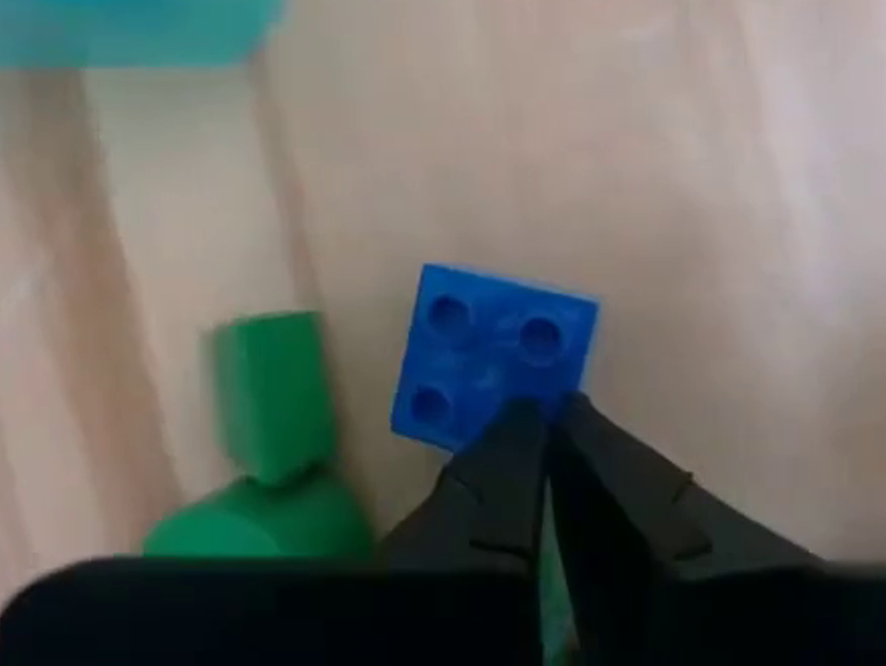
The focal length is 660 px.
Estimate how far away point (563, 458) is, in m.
0.092
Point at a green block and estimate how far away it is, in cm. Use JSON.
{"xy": [268, 413], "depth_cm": 11.6}
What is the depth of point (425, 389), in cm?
11.1
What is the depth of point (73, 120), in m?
0.137
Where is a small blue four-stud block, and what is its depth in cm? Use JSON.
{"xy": [490, 351], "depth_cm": 10.7}
